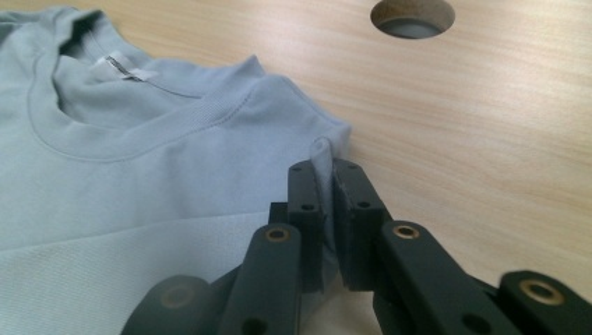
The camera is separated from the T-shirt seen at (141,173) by 5 in.
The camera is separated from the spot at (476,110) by 6 in.
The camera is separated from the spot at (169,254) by 4 in.
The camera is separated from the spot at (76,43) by 8 in.
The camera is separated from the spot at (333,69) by 7 in.
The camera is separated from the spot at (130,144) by 6 in.
